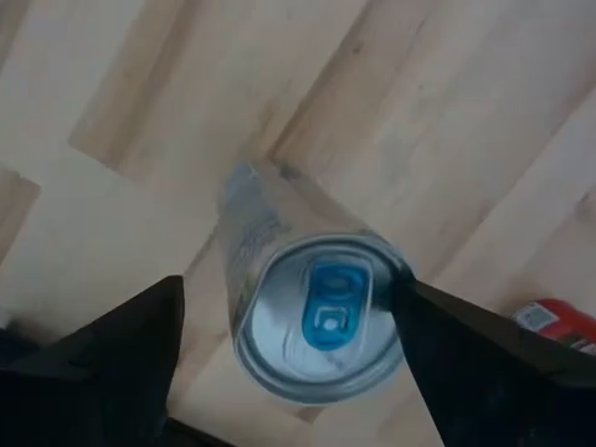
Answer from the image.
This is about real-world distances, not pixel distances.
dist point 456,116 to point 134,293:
0.216m
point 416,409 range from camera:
0.303m
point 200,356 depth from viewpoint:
0.257m
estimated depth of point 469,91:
0.236m
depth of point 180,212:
0.226m
